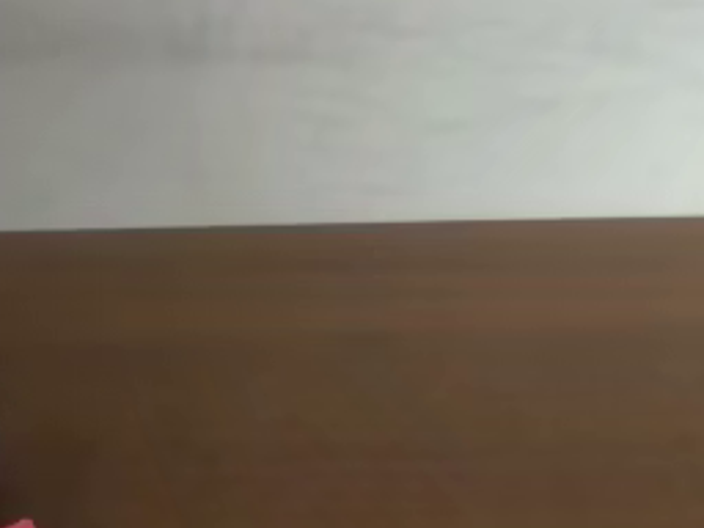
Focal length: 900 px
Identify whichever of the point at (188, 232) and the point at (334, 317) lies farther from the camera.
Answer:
It would be the point at (188, 232).
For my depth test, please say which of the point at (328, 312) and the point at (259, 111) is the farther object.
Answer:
That would be the point at (259, 111).
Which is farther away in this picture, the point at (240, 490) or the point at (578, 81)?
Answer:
That's the point at (578, 81).
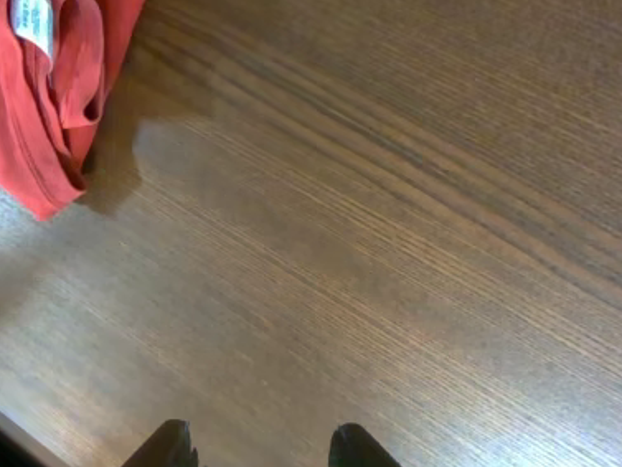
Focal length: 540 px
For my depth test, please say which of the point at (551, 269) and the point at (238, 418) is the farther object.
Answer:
That would be the point at (238, 418).
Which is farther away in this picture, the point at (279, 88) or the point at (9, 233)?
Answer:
That's the point at (9, 233).
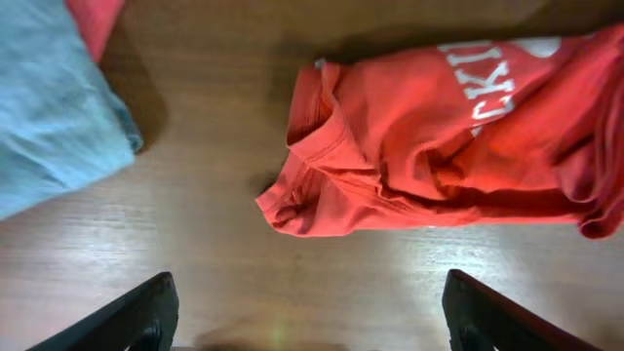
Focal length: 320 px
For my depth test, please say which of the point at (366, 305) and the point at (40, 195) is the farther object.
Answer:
That would be the point at (366, 305).
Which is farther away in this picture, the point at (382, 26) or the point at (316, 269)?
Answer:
That's the point at (316, 269).
